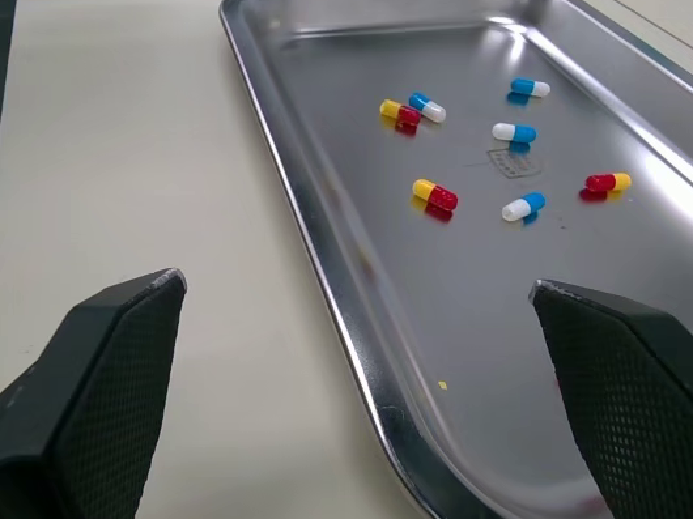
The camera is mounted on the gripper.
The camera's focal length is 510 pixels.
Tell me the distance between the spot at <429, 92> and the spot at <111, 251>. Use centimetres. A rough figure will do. 17 centimeters
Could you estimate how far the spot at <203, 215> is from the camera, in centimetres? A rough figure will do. 18 centimeters
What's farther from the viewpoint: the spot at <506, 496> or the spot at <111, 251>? the spot at <111, 251>
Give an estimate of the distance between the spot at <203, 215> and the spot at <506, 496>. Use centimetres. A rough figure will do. 13 centimeters
